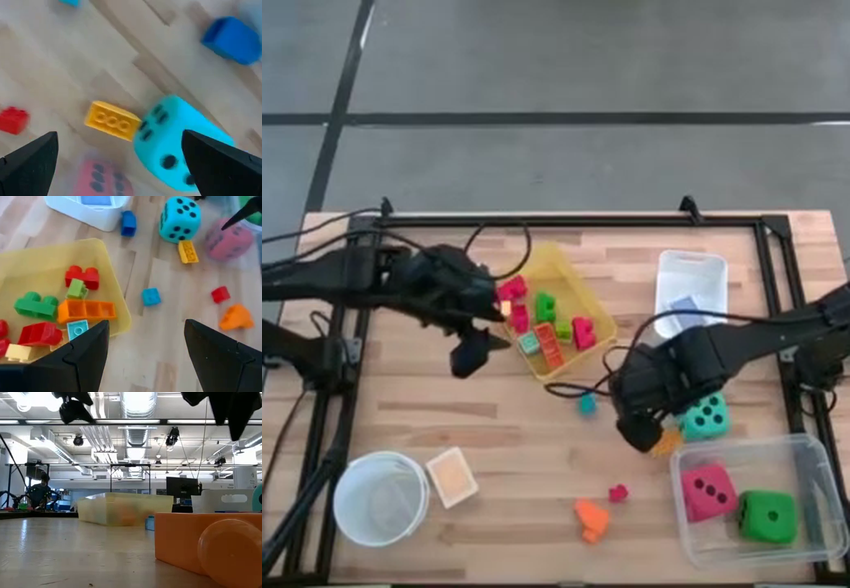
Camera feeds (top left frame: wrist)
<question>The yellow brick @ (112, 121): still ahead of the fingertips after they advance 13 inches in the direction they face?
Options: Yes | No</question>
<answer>No</answer>
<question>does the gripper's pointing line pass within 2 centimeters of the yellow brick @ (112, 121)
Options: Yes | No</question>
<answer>No</answer>
